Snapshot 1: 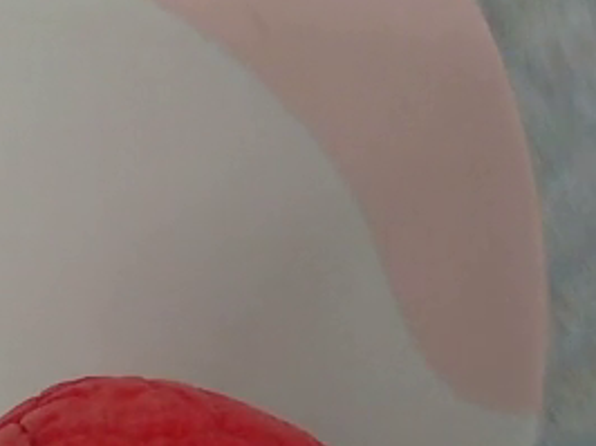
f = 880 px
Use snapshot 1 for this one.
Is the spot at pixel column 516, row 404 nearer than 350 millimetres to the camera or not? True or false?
true

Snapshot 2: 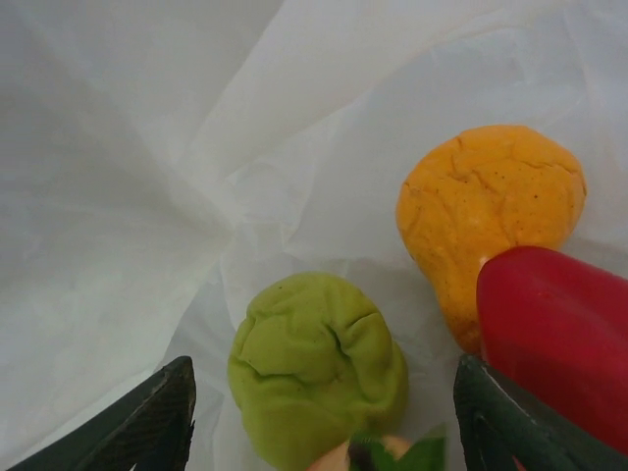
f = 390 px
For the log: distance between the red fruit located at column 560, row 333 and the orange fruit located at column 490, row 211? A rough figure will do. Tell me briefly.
Roughly 45 millimetres.

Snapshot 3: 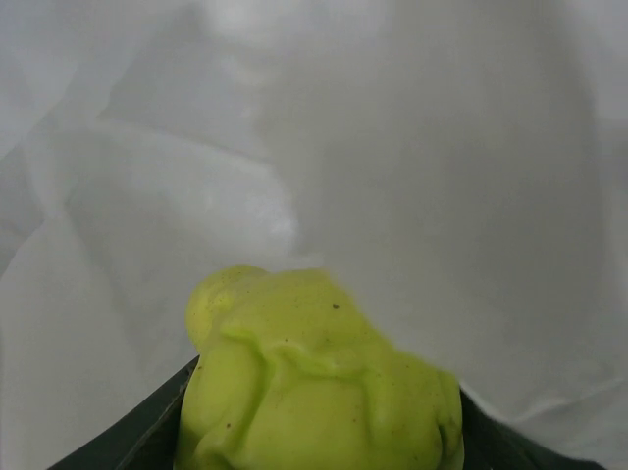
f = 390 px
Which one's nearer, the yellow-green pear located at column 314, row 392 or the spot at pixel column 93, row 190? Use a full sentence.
The yellow-green pear located at column 314, row 392 is the nearer one.

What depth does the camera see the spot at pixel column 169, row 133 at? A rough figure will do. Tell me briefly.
It's roughly 239 millimetres from the lens.

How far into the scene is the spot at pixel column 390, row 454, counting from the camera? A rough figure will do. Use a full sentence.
The camera is 63 millimetres from the spot at pixel column 390, row 454.

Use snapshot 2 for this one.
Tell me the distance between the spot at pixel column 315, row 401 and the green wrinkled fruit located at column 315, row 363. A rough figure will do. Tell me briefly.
About 12 millimetres apart.

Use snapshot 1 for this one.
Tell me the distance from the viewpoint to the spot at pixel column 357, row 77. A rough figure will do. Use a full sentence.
The camera is 159 millimetres from the spot at pixel column 357, row 77.

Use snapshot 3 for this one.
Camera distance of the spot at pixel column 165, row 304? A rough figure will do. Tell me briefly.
It's about 185 millimetres away.

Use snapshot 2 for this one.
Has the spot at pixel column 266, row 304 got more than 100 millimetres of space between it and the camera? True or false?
true

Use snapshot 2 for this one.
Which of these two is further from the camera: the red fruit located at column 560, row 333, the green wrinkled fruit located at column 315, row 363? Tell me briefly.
Looks like the green wrinkled fruit.

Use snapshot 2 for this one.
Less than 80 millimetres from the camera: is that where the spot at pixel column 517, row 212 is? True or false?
false

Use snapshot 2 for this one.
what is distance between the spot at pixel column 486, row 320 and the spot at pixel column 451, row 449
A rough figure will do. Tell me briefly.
Approximately 56 millimetres.

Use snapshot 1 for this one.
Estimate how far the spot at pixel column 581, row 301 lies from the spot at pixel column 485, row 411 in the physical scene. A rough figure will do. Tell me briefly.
I'd say 27 millimetres.

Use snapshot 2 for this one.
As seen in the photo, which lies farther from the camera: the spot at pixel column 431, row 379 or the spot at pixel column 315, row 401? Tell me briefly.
The spot at pixel column 431, row 379 is more distant.

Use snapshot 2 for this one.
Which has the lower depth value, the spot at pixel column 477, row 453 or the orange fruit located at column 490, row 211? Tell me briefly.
It's the spot at pixel column 477, row 453.

